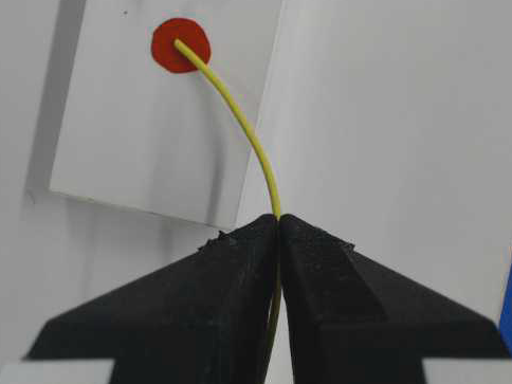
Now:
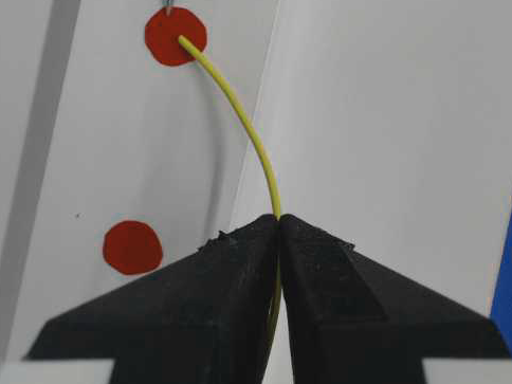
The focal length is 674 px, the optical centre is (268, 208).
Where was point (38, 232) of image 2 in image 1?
[87, 30]
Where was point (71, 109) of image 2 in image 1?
out of view
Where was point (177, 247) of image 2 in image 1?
[224, 45]
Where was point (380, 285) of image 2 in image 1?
on the gripper
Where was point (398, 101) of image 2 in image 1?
out of view
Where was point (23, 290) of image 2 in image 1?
[72, 89]
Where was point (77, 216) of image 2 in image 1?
[125, 14]
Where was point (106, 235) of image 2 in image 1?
[154, 33]
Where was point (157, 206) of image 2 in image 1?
[204, 4]
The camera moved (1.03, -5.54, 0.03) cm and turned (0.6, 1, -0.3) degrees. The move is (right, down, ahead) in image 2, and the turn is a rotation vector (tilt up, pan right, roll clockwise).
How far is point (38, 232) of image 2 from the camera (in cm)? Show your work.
In image 1: (87, 30)
Lens distortion: small
Corrected for the turn = (87, 30) rotated by (-0.6, -1, 0.3) degrees = (76, 36)
Parallax in y = 36 - 232 = -196 px
Pixels from centre = 36 - 208 = -172 px
Depth = (focal length · move down - pixels from centre · move ahead) / parallax = (674 · (-5.54) - (-172) · 0.03) / (-196) = (-3733.96 - (-5.16)) / (-196) = -3728.8 / (-196) = 19.0 cm
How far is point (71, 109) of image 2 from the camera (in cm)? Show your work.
In image 1: out of view, so can't triangulate
Depth by eye ≈ 18.6 cm
